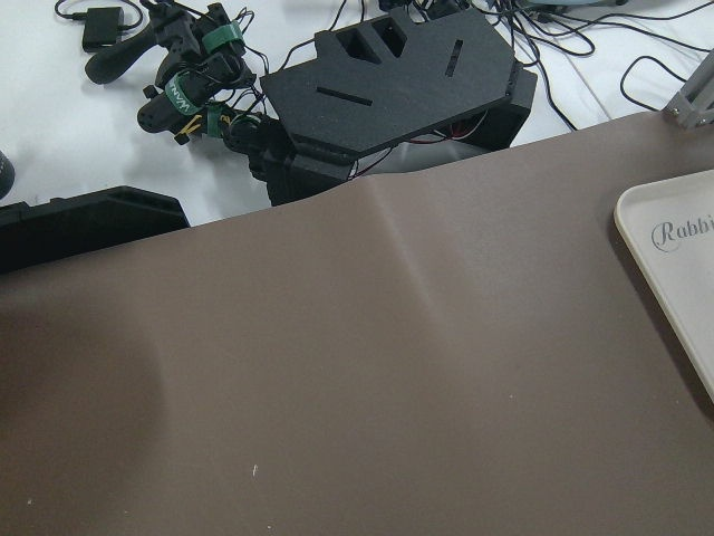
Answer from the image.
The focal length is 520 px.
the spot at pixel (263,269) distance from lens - 42.0 centimetres
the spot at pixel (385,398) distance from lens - 37.9 centimetres
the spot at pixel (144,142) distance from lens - 59.9 centimetres
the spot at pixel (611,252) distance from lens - 44.2 centimetres
